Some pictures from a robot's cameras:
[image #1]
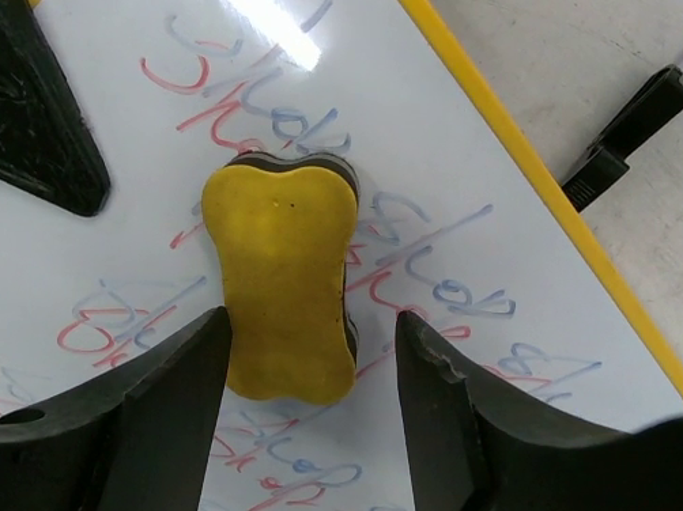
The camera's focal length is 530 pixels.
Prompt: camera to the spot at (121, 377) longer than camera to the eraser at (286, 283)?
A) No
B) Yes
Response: A

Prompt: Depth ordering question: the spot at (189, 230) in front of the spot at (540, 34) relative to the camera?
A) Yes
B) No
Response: A

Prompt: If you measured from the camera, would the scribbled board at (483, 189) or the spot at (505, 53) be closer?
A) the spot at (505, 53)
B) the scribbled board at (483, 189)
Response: B

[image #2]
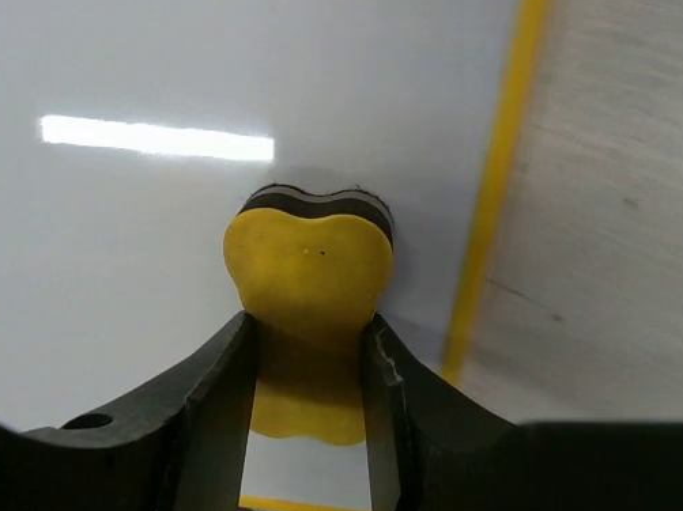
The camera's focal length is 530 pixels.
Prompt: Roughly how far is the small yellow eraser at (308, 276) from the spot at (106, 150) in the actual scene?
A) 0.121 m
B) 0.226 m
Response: A

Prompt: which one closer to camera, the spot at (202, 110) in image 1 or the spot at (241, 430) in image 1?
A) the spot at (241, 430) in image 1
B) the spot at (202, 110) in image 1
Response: B

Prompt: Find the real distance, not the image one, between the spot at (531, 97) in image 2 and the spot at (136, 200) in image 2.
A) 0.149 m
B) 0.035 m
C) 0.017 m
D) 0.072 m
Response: A

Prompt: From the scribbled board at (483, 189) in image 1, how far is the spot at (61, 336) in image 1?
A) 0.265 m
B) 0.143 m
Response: B

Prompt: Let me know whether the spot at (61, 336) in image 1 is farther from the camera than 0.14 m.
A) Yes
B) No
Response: A

